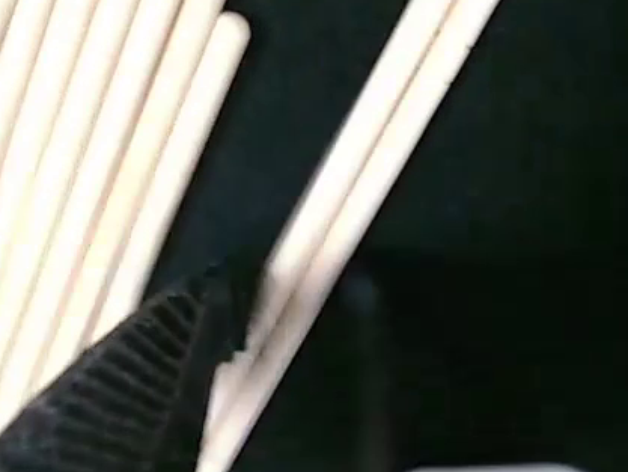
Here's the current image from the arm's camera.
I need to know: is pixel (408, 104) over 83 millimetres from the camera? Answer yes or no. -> yes
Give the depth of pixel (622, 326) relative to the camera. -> It's roughly 126 millimetres from the lens.
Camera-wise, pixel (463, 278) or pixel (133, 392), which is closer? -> Pretty sure it's pixel (133, 392).
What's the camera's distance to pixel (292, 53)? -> Its depth is about 103 millimetres.
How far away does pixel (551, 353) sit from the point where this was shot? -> About 129 millimetres.
